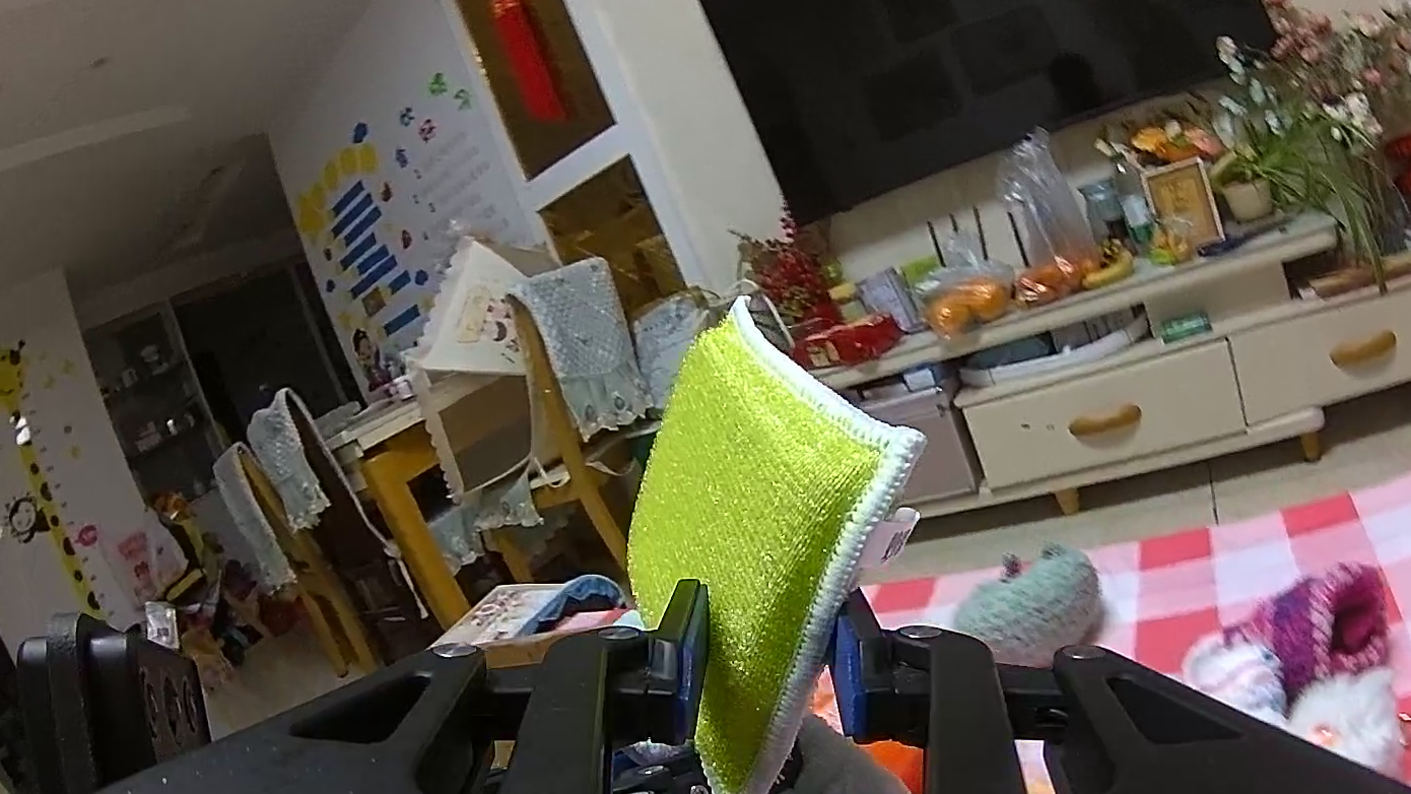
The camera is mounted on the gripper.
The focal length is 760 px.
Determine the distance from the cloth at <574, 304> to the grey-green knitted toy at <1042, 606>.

roughly 155.1 cm

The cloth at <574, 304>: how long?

roughly 41.2 cm

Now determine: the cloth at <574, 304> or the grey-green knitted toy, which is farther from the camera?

the cloth

